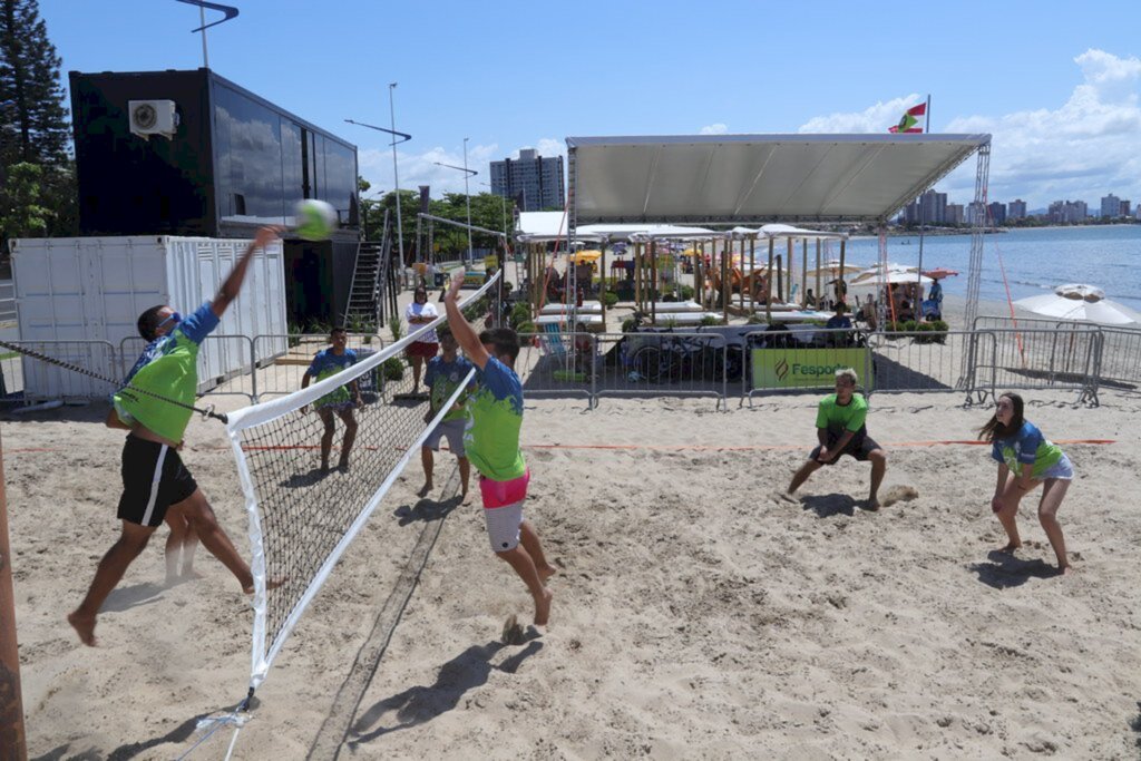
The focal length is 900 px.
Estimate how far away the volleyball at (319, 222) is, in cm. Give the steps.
Opposite edges: (295, 219), (338, 219)
Physical size ≈ 23.6 cm
Apparent size = 338 - 295 = 43 px
Distance from the camera = focal length · physical size / apparent size = 900 · 23.6 / 43 = 494.0 cm
